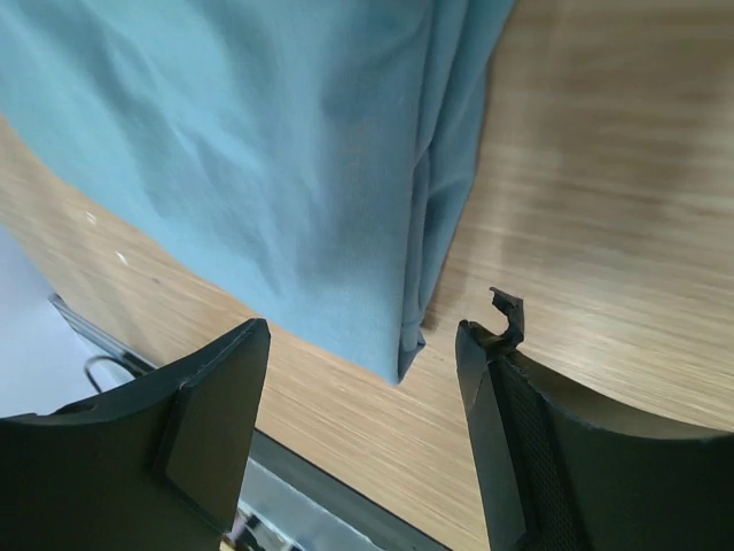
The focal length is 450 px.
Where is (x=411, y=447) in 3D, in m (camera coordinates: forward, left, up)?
(0.305, -0.029, -0.117)

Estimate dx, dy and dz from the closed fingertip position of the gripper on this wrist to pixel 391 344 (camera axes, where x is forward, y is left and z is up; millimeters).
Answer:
(31, -12, -10)

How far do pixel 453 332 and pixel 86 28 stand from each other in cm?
19.9

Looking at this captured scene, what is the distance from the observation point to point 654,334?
14.5 centimetres

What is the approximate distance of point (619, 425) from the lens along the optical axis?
0.211ft

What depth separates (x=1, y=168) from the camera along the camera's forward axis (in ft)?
1.435

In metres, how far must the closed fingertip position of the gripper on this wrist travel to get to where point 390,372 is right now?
0.052

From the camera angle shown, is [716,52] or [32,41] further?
[32,41]

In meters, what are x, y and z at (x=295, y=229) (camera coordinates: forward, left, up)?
(0.169, 0.027, 0.017)

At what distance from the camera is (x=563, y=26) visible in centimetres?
10.7

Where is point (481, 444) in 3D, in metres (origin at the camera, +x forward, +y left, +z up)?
(0.120, -0.030, -0.046)

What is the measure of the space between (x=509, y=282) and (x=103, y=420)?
0.453 ft

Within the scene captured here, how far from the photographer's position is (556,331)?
0.550 feet

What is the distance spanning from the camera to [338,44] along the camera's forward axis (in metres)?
0.117

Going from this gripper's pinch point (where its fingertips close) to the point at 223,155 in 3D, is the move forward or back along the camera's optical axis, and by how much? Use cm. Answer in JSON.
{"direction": "forward", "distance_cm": 2.2}

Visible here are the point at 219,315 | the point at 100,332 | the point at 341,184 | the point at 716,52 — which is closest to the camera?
the point at 716,52

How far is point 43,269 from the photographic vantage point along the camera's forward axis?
0.630 metres

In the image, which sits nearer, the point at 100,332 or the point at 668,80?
the point at 668,80

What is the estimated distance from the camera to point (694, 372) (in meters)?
0.145

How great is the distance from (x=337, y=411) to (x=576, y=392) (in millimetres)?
272

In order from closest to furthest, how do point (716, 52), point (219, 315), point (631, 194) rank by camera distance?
point (716, 52) < point (631, 194) < point (219, 315)

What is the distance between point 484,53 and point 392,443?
0.269m

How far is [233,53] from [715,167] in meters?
0.136

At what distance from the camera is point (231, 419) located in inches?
4.34

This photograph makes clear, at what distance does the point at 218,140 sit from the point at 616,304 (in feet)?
0.497

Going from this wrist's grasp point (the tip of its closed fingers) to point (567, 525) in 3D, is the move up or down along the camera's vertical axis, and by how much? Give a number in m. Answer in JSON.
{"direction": "down", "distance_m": 0.022}

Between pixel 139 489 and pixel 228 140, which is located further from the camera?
pixel 228 140
